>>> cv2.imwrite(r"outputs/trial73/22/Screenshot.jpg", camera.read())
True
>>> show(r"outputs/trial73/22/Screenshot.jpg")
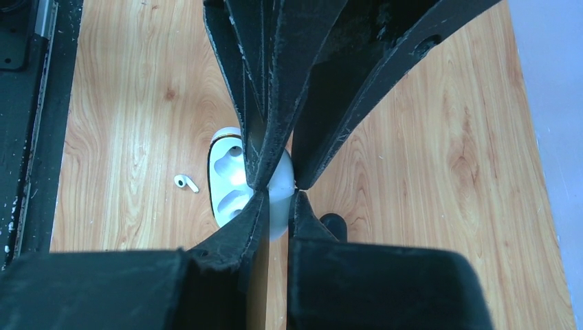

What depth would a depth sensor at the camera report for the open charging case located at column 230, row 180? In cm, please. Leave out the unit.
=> 14.4
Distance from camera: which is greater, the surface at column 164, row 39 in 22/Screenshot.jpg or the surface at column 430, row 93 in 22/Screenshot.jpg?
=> surface at column 430, row 93 in 22/Screenshot.jpg
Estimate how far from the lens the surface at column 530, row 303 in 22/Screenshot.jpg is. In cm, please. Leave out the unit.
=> 43.0
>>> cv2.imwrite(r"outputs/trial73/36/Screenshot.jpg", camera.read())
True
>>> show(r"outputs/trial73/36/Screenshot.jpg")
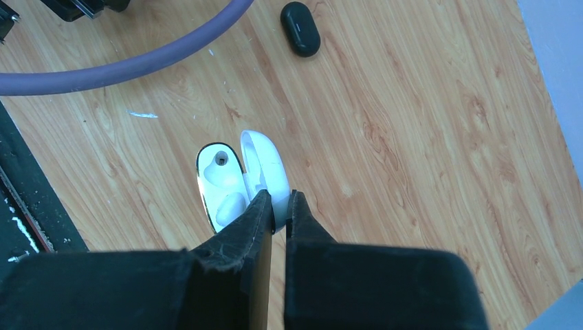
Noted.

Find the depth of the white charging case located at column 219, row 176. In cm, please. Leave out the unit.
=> 14.6
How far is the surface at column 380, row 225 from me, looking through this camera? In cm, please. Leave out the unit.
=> 40.7
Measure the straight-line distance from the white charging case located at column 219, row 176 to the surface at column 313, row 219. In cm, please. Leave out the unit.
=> 6.3
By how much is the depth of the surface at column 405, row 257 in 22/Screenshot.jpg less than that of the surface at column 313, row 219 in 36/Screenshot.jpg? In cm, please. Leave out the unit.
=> 7.1
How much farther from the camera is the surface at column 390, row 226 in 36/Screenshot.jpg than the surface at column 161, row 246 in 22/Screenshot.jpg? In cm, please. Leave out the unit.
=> 6.7
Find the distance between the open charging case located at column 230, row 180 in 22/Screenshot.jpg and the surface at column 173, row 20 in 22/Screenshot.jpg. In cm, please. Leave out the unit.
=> 35.9
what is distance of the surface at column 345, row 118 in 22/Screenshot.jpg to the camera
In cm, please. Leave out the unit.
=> 10.8
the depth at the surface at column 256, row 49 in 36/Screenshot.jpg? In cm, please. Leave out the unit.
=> 36.0
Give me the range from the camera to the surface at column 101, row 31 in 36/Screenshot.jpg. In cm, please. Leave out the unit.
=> 31.4
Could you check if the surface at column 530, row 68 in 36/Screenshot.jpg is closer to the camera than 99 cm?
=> yes
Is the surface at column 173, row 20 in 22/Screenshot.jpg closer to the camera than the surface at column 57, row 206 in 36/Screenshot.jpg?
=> no
